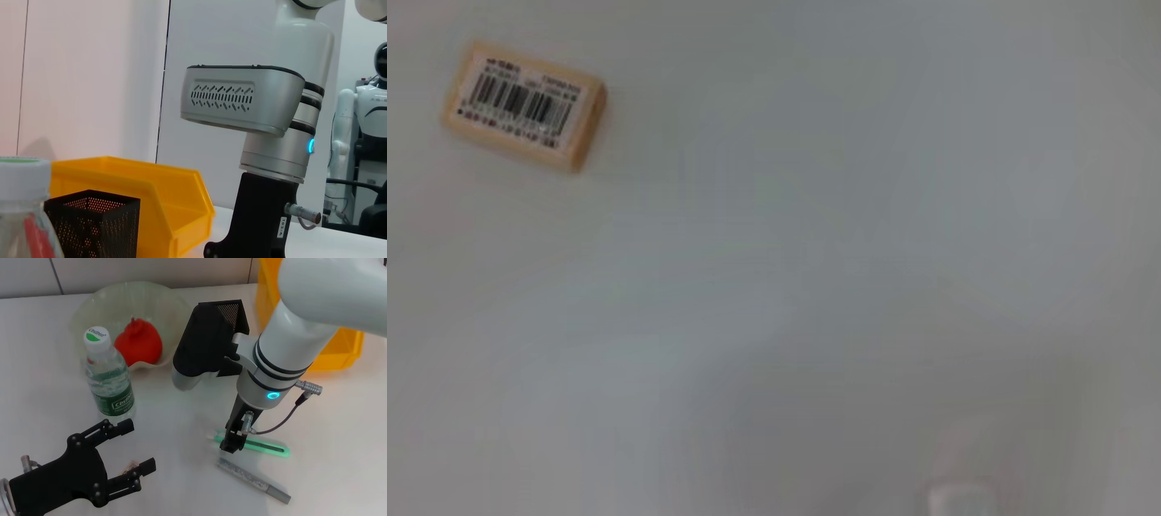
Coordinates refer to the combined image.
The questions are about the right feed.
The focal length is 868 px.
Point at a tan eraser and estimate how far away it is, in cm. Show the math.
Position in the image: (525, 107)
Edge pixels: (453, 82), (595, 129)
Span in pixels = sqrt((595 - 453)**2 + (129 - 82)**2) = 150 px
Actual span ~ 3.3 cm
Distance from the camera = focal length * actual span / span in pixels = 868 * 3.3 / 150 = 19.1 cm
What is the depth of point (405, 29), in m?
0.21
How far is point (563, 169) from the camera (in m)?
0.20
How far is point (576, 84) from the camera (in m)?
0.20
